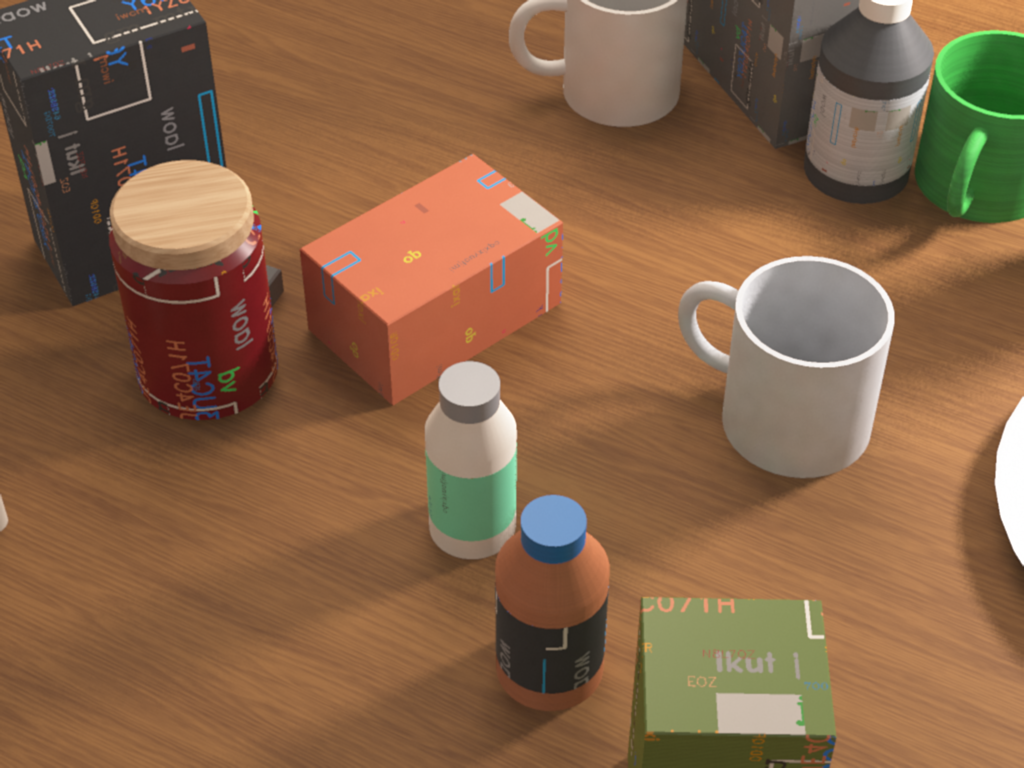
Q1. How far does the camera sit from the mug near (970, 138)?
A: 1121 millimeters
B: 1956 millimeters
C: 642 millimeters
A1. A: 1121 millimeters

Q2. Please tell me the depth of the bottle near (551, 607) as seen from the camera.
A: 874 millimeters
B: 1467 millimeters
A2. A: 874 millimeters

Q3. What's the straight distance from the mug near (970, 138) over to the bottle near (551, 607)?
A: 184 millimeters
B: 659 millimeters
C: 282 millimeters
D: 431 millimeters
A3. D: 431 millimeters

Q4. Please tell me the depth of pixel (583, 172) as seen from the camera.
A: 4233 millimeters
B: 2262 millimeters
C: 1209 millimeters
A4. C: 1209 millimeters

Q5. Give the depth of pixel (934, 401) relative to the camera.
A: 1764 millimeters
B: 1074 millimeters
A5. B: 1074 millimeters

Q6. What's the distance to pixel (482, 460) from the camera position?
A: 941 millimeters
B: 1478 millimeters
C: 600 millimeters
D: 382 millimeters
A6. A: 941 millimeters

